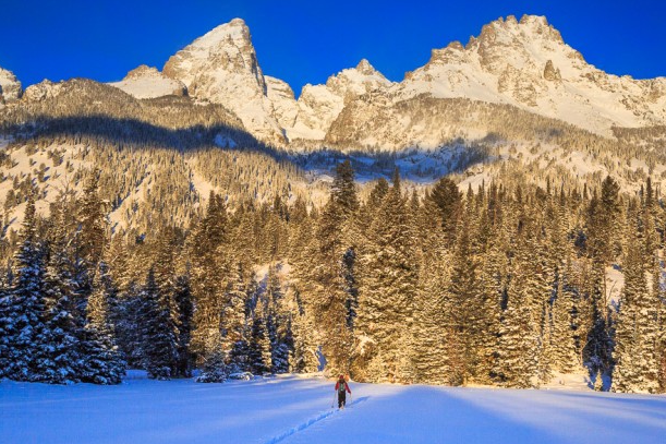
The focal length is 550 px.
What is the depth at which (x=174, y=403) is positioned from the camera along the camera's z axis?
77.3 ft

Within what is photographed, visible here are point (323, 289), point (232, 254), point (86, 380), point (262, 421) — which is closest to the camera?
point (262, 421)

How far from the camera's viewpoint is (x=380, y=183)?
250 ft

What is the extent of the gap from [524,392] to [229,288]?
26001mm

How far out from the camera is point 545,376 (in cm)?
6229

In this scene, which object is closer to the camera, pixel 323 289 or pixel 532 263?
pixel 323 289

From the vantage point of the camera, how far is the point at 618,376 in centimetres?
5162

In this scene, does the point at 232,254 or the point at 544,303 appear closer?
the point at 232,254

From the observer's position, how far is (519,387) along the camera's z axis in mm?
46714

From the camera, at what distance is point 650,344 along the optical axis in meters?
52.3

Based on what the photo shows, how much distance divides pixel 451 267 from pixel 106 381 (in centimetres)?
3396

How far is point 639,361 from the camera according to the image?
166ft

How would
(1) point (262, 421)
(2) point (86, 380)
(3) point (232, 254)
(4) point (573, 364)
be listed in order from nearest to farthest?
(1) point (262, 421), (2) point (86, 380), (3) point (232, 254), (4) point (573, 364)

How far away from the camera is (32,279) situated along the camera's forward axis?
95.8 ft

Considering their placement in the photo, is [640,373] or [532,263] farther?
[532,263]

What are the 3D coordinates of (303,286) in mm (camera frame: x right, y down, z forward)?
(-3614, 7816, 67690)

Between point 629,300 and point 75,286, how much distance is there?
4945cm

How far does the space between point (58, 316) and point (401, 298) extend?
24.4 meters

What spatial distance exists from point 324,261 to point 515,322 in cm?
1726

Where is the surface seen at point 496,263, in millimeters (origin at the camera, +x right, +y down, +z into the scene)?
(18578, 4688, 63850)

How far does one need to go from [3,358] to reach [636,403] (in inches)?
1207

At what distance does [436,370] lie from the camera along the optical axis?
47.8 m

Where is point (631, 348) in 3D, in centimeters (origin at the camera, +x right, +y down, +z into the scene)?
(2737, 1157, 5214)
